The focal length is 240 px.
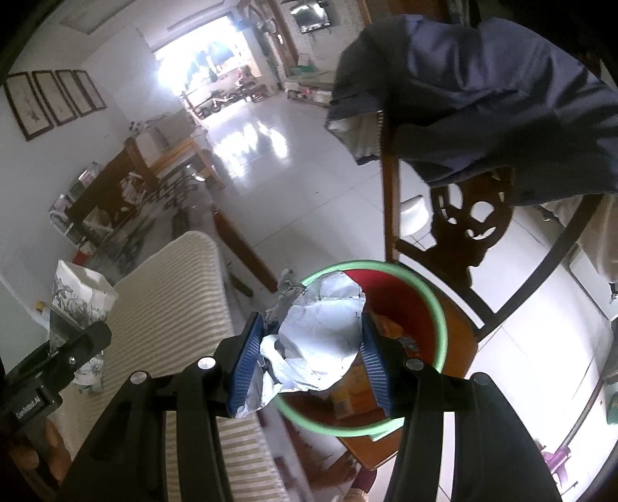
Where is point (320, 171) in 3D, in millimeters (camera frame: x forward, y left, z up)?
(1716, -82, 676)

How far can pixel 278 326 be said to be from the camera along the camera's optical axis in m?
0.109

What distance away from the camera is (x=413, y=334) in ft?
1.101

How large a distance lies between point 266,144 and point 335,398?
257.6 centimetres

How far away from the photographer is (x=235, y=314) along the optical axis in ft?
0.958

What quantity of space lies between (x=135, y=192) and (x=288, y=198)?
43.39 inches

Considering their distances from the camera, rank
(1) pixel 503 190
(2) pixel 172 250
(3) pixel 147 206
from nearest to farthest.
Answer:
(1) pixel 503 190 → (2) pixel 172 250 → (3) pixel 147 206

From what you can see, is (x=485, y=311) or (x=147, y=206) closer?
(x=485, y=311)

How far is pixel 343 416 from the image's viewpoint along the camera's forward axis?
0.282 meters

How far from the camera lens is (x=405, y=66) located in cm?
20.9

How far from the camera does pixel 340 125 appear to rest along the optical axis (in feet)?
1.542

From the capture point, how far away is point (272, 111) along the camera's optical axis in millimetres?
3155

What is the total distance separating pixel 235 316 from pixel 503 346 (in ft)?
3.346

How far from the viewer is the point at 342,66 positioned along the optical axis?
33.5cm

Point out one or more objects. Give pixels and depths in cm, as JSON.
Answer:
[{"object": "carved dark wooden chair", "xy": [471, 232], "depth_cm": 35.6}]

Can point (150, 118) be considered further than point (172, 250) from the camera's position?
Yes

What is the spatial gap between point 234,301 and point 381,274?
21.3 cm

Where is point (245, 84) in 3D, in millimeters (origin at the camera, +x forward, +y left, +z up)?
(3876, 1359, 3729)
